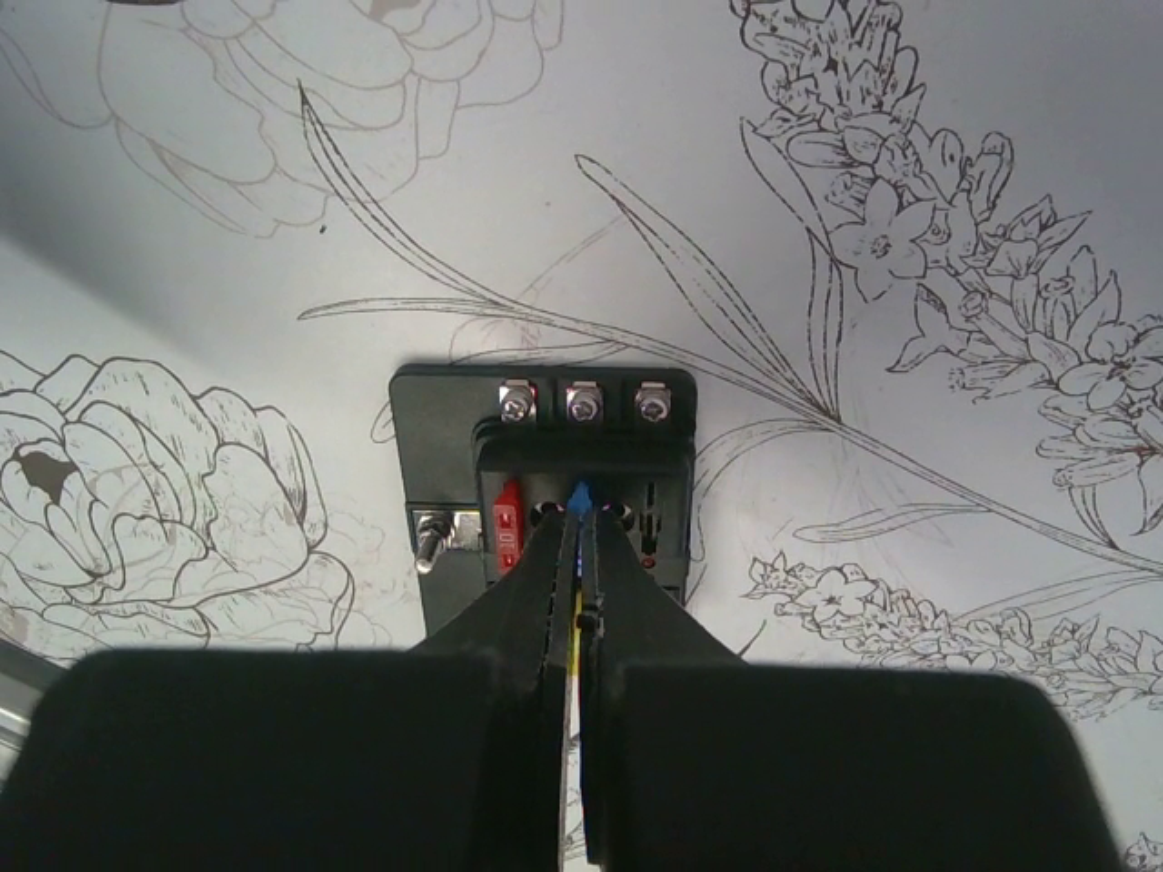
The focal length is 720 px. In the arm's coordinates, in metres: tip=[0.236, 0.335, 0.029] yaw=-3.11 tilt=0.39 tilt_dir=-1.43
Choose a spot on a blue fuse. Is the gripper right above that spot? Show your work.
Blue fuse: at (578, 496)
Spot straight below the gripper: (563, 502)
Gap right in the image ≈ 0.003 m
Gap up in the image ≈ 0.003 m
Image right, in the arm's axes = (cos(yaw), sin(yaw)) = (cos(-3.11), sin(-3.11)) = (-1.000, -0.032)
Image up, in the arm's axes = (-sin(yaw), cos(yaw)) = (0.032, -1.000)
Move = gap right · image right + gap up · image up = 0.003 · (-1.000, -0.032) + 0.003 · (0.032, -1.000) = (-0.003, -0.003) m
New position = tip + move = (0.236, 0.335) + (-0.003, -0.003) = (0.233, 0.332) m
Length of the move = √((-0.003)² + (-0.003)²) = 0.004 m
Lined up (within 0.02 m)? 0.004 < 0.02, so yes
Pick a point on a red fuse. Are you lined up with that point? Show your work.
Red fuse: at (511, 524)
Spot straight below the gripper: (563, 502)
Gap right in the image ≈ -0.011 m
Gap up in the image ≈ -0.002 m
Image right, in the arm's axes = (cos(yaw), sin(yaw)) = (cos(-3.11), sin(-3.11)) = (-1.000, -0.032)
Image up, in the arm's axes = (-sin(yaw), cos(yaw)) = (0.032, -1.000)
Move = gap right · image right + gap up · image up = -0.011 · (-1.000, -0.032) + (-0.002) · (0.032, -1.000) = (0.011, 0.002) m
New position = tip + move = (0.236, 0.335) + (0.011, 0.002) = (0.247, 0.337) m
Length of the move = √(0.011² + 0.002²) = 0.011 m
Lined up (within 0.02 m)? 0.011 < 0.02, so yes
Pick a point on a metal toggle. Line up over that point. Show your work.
Metal toggle: at (431, 538)
Spot straight below the gripper: (563, 502)
Gap right in the image ≈ -0.035 m
Gap up in the image ≈ -0.020 m
Image right, in the arm's axes = (cos(yaw), sin(yaw)) = (cos(-3.11), sin(-3.11)) = (-1.000, -0.032)
Image up, in the arm's axes = (-sin(yaw), cos(yaw)) = (0.032, -1.000)
Move = gap right · image right + gap up · image up = -0.035 · (-1.000, -0.032) + (-0.020) · (0.032, -1.000) = (0.034, 0.021) m
New position = tip + move = (0.236, 0.335) + (0.034, 0.021) = (0.270, 0.356) m
Length of the move = √(0.034² + 0.021²) = 0.040 m
Already lined up (within 0.02 m)? 0.040 ≥ 0.02, so no
